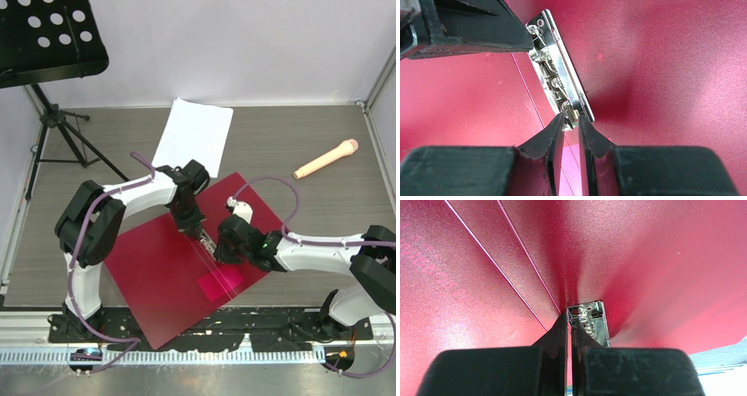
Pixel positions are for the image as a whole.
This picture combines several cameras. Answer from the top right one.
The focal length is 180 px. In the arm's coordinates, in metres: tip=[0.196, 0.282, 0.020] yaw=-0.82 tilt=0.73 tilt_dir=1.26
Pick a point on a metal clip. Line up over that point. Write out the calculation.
Metal clip: pixel (557, 78)
Where the gripper would land: (574, 115)
Offset right in the image ≈ -0.016 m
Offset up in the image ≈ 0.033 m
Image right, in the arm's axes = (cos(yaw), sin(yaw)) = (cos(-0.82), sin(-0.82)) = (0.682, -0.731)
Image up, in the arm's axes = (-sin(yaw), cos(yaw)) = (0.731, 0.682)
Move = offset right * image right + offset up * image up = -0.016 * (0.682, -0.731) + 0.033 * (0.731, 0.682) = (0.013, 0.034) m
Target = tip + move = (0.196, 0.282) + (0.013, 0.034) = (0.209, 0.316) m
Distance to move = sqrt(0.013^2 + 0.034^2) = 0.036 m
Lined up already (within 0.02 m)? 0.036 >= 0.02, so no
